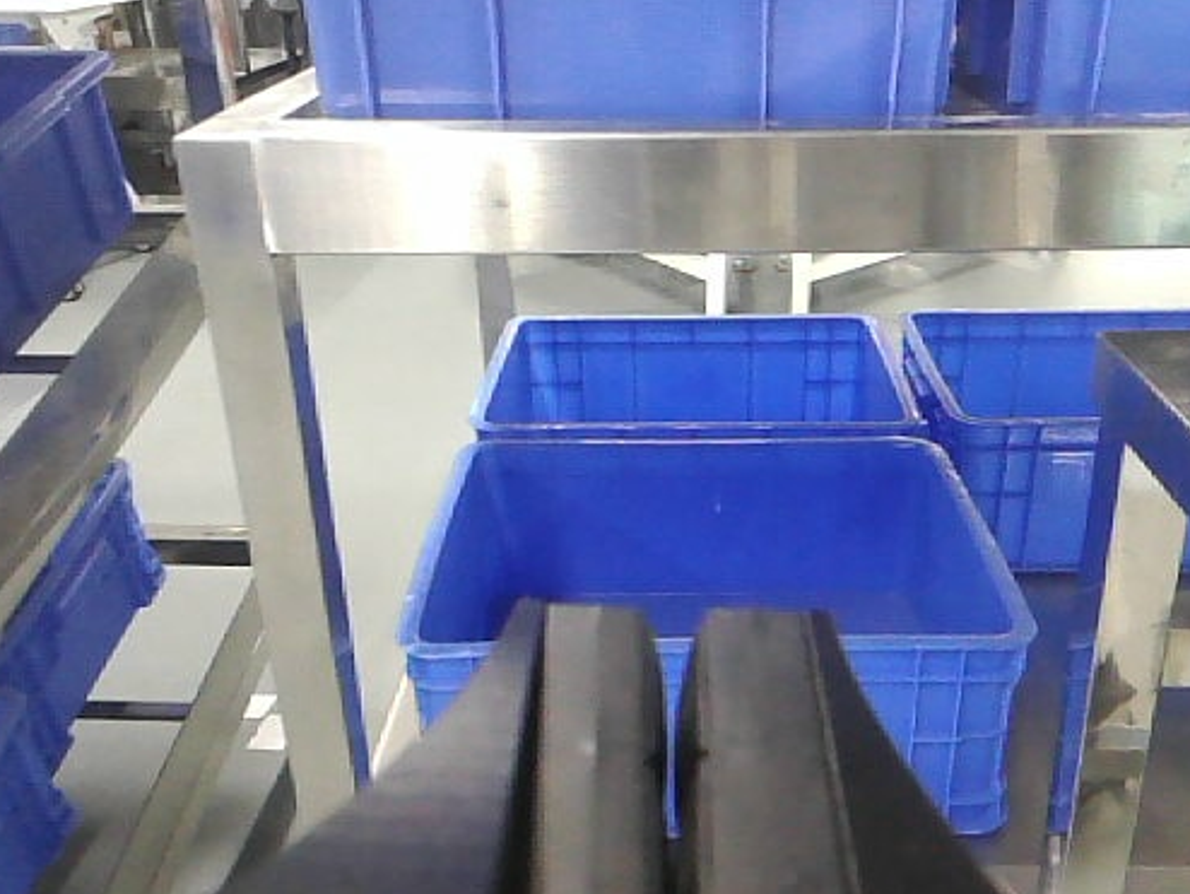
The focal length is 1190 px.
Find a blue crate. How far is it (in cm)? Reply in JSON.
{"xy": [675, 528], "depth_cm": 109.8}
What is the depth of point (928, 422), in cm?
121.9
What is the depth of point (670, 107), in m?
0.625
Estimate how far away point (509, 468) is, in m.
1.073
